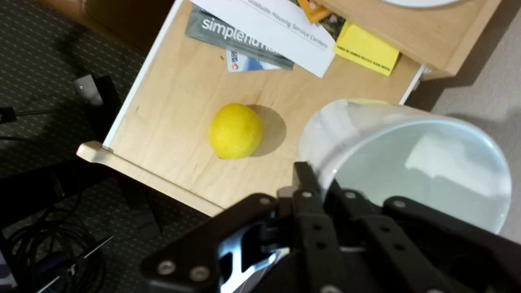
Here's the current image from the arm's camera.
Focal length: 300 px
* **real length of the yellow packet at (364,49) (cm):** 9
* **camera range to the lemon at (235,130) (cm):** 37
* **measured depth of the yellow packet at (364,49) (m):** 0.41
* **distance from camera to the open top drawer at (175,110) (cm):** 42
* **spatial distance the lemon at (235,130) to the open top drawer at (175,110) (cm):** 11
